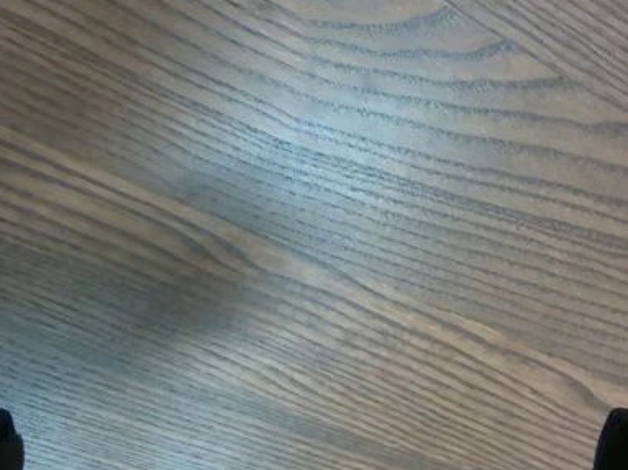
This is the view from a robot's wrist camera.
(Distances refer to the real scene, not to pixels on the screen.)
how far is it point (258, 456) to point (48, 266)
About 0.128 m.
Am I right that point (258, 456) is closer to the camera than point (135, 84), or not? (Y/N)
N.
Determine the distance from point (345, 113) to point (322, 297).
About 0.081 m.
camera distance: point (48, 266) less than point (322, 297)? (Y/N)
Y.
the depth at point (271, 23)?
About 0.215 m.
Could you estimate how far point (192, 226) is from the camera?
About 0.220 m.
What distance is point (345, 113) from the camera at?
About 0.229 m.
